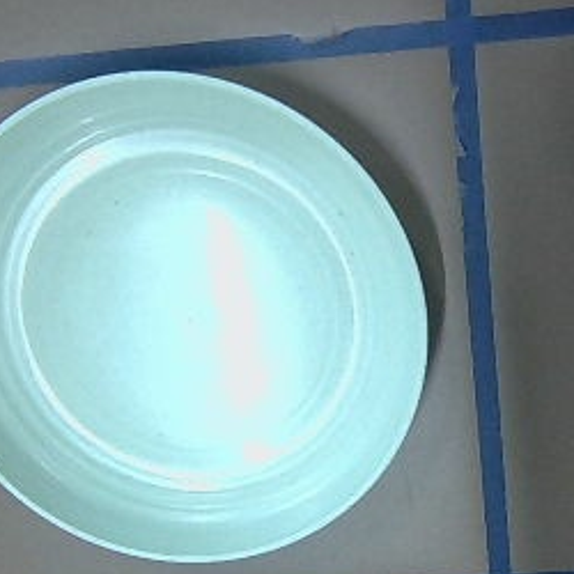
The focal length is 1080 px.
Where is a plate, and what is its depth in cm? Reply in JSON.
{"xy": [175, 311], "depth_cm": 43.6}
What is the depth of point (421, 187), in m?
0.423
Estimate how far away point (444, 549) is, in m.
0.476
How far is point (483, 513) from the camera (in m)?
0.470
